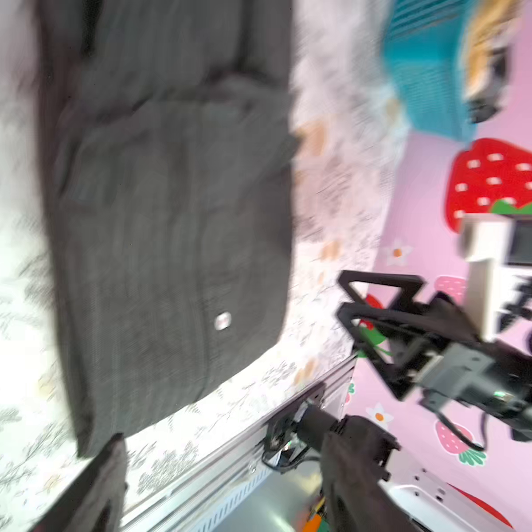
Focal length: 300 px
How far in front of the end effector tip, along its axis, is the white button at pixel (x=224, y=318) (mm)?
143 mm
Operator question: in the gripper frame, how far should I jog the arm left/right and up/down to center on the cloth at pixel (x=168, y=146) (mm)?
left: 32 mm; up: 74 mm
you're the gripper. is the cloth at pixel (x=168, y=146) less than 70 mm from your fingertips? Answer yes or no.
no
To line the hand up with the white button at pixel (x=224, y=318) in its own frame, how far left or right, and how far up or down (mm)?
right: 2 mm; down: 49 mm
